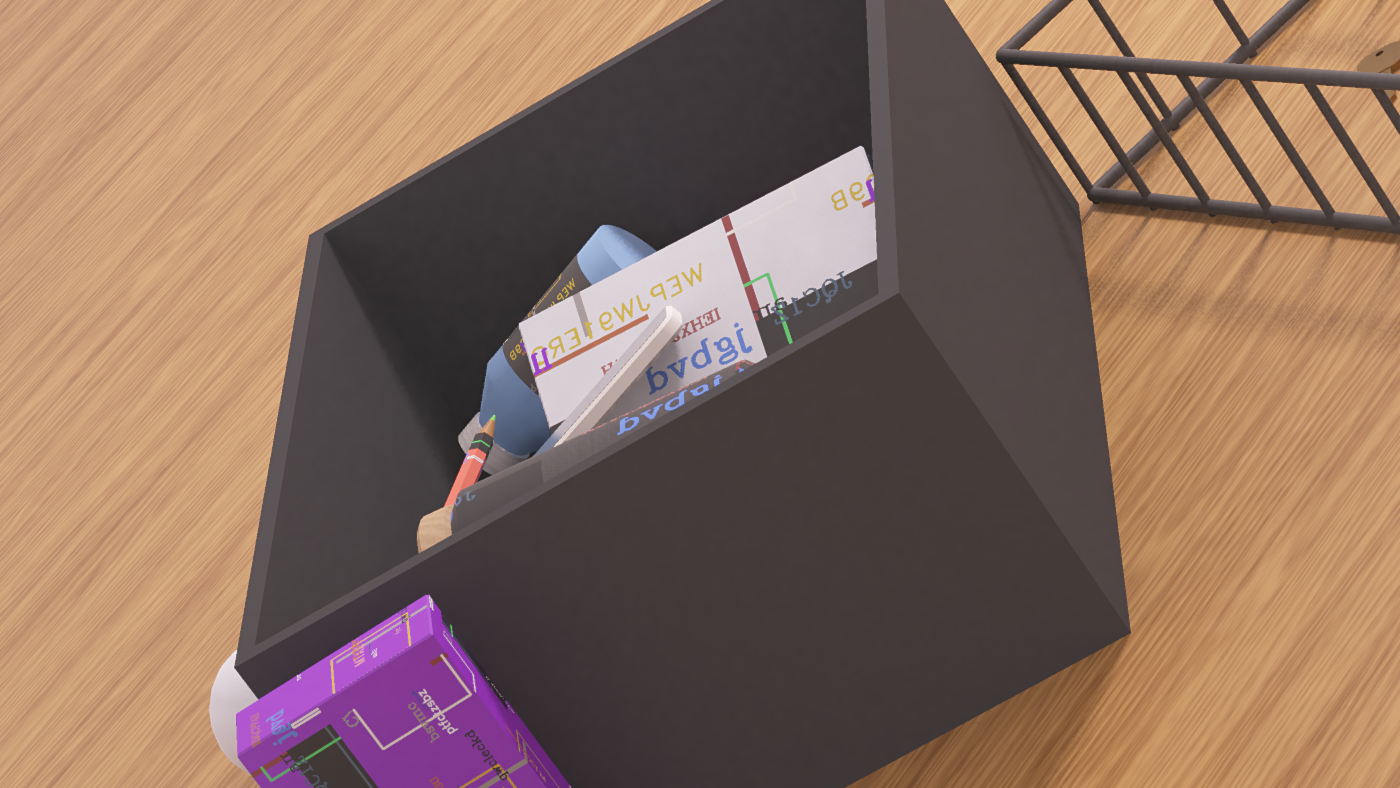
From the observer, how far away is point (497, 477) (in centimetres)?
220.3

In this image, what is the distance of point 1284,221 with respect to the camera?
2.378 meters

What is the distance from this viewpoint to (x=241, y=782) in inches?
99.71

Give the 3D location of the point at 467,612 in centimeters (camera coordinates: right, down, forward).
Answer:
(-8.9, 8.4, 216.3)

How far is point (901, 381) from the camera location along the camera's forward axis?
2.118m

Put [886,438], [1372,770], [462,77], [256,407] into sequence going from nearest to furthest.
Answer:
1. [1372,770]
2. [886,438]
3. [256,407]
4. [462,77]

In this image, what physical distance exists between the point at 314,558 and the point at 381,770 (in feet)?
0.645

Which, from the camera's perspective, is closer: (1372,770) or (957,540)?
(1372,770)

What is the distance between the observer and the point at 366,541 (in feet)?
7.750

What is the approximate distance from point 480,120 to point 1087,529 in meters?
0.948

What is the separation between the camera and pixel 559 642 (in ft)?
7.114

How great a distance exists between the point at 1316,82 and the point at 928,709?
306 millimetres

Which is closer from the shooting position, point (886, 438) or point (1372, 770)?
point (1372, 770)

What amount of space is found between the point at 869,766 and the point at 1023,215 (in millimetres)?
307

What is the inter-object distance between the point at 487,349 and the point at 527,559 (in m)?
0.405

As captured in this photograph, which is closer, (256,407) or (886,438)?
(886,438)

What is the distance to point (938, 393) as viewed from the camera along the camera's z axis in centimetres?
212.0

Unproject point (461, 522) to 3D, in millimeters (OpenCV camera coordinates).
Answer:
(-92, 50, 2188)

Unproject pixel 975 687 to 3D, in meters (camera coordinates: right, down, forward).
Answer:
(0.106, 0.113, 2.175)

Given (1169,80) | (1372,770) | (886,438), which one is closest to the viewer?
(1372,770)

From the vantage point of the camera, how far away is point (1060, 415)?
225.2 cm

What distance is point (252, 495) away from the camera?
2813mm

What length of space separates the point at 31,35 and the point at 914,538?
168.4 centimetres
